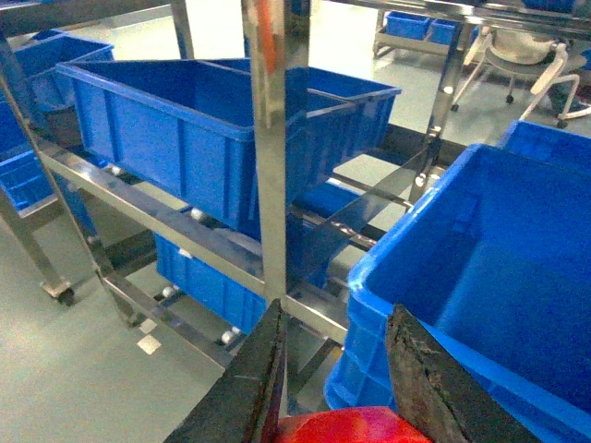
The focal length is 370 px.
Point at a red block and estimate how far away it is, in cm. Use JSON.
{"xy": [355, 426], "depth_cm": 7.7}
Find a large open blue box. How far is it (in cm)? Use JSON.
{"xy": [480, 269], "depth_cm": 58.4}
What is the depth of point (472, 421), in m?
0.063
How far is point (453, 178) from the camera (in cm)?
48.1
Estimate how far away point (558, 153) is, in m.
0.885
